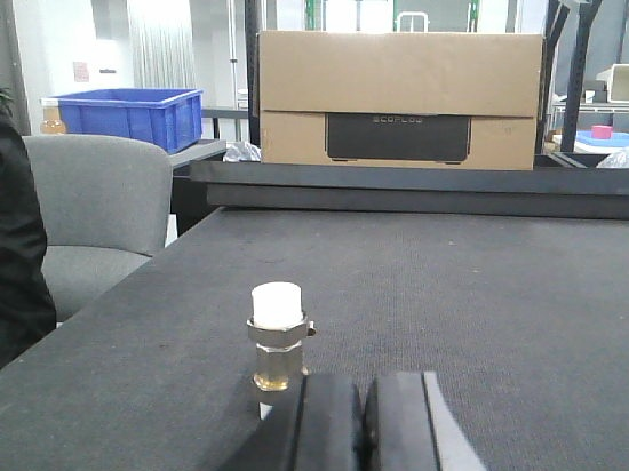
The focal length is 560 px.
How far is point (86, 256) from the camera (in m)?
1.046
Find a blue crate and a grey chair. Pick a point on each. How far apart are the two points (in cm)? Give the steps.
Blue crate: pixel (125, 113), depth ≈ 137.0 cm
Grey chair: pixel (97, 216), depth ≈ 107.1 cm
Gap across the image ≈ 27.4 cm
Depth gap = 137.0 - 107.1 = 29.9 cm
Total distance = √(gap across the image² + depth gap²) = √(27.4² + 29.9²) = 40.6 cm
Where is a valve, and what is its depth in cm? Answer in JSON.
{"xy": [280, 338], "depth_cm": 34.6}
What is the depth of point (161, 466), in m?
0.330
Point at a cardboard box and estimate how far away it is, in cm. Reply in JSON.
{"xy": [399, 97], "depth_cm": 87.3}
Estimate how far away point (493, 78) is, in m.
0.863
